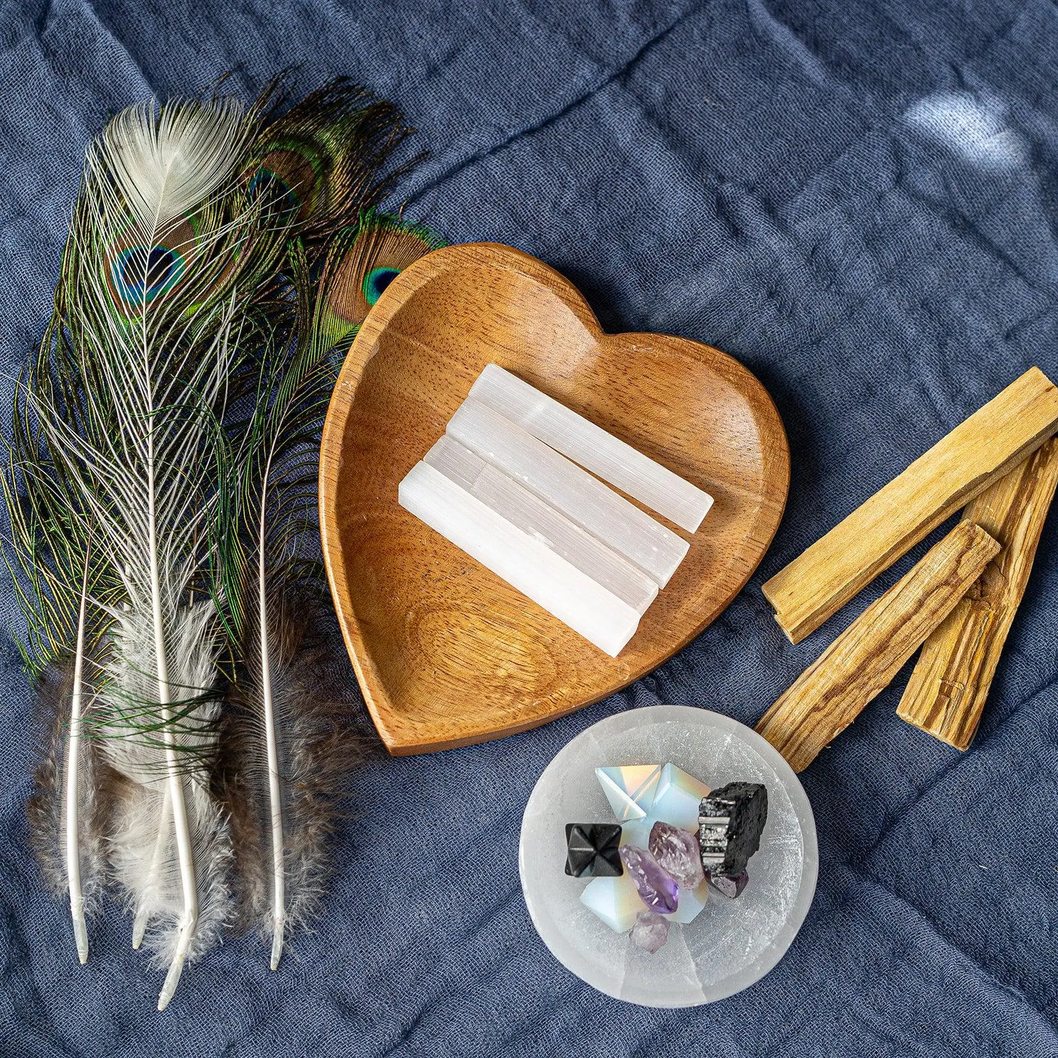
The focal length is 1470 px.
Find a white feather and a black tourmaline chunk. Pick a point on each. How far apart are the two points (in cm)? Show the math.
White feather: pixel (159, 490), depth: about 49.1 cm
Black tourmaline chunk: pixel (731, 826), depth: about 45.5 cm
Difference in the image plane: about 21.4 cm
Depth difference = 49.1 - 45.5 = 3.6 cm
Distance = sqrt(difference in the image plane^2 + depth difference^2) = sqrt(21.4^2 + 3.6^2) = 21.7 cm
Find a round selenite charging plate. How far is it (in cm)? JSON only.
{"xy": [722, 920], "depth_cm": 47.8}
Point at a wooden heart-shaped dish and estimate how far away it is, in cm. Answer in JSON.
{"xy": [455, 603], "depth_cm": 50.3}
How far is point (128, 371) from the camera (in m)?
0.495
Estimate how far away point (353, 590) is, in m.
0.492
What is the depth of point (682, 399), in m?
0.509
